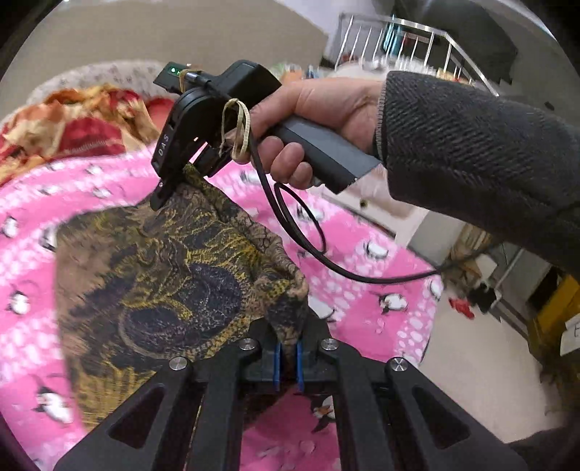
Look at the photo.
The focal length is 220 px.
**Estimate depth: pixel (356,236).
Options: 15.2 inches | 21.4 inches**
15.2 inches

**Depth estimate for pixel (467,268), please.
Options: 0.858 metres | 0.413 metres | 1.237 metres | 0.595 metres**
1.237 metres

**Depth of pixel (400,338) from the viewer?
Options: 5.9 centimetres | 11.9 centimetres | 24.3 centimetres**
24.3 centimetres

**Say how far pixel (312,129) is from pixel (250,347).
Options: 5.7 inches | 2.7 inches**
5.7 inches

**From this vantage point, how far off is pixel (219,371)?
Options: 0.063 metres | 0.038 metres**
0.063 metres

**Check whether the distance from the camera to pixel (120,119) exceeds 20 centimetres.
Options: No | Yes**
Yes

